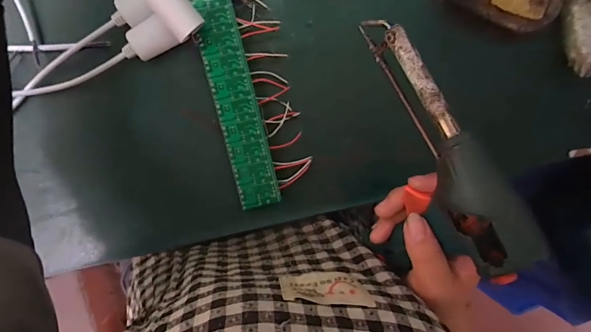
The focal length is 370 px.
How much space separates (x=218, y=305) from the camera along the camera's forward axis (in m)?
0.217

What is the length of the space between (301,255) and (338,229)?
48 millimetres

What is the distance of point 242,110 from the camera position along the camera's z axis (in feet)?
1.119

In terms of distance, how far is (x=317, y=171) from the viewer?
39.8cm

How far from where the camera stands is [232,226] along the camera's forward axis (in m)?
0.384

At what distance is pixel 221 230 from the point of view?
1.264 ft

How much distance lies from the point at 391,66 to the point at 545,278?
0.704 m

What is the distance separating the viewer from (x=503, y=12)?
0.349 metres

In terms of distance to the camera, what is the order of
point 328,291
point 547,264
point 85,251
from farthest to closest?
point 547,264 > point 85,251 > point 328,291

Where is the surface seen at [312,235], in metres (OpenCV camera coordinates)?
(0.015, 0.066, 0.353)

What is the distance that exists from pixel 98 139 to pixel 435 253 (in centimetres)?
32.5

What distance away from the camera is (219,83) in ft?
1.111

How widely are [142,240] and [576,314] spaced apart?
77.8 centimetres

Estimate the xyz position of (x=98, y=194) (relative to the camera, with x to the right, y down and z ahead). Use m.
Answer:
(-0.200, 0.029, 0.370)

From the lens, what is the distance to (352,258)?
311 millimetres

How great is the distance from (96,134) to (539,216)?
2.520 ft

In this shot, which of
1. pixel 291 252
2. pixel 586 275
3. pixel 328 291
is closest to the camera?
pixel 328 291

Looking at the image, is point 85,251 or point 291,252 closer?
point 291,252

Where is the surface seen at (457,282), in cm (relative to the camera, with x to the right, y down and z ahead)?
(11.5, 8.3, 27.0)

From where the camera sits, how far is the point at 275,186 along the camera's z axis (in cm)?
34.9

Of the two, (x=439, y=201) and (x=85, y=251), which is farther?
(x=85, y=251)

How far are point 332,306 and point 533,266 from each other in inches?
28.60

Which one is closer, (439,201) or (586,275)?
(439,201)
